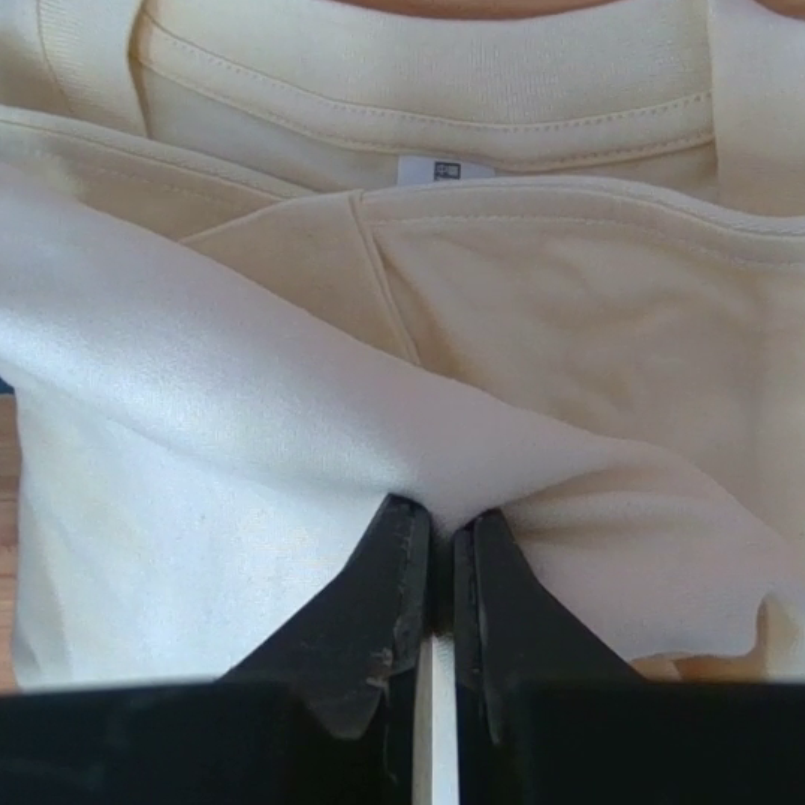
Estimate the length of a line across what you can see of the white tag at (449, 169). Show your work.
Actual size ≈ 2.2 cm
Endpoints: (398, 169), (493, 169)
Size in pixels = 493 − 398 = 95 px
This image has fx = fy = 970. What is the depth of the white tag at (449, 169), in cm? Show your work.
Depth = focal length × actual size / size in pixels = 970 × 2.2 / 95 = 22.5 cm
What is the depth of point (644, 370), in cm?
20.7
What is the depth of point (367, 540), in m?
0.123
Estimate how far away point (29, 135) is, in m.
0.221
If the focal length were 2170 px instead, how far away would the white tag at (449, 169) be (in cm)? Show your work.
Depth = focal length × actual size / size in pixels = 2170 × 2.2 / 95 = 50.3 cm
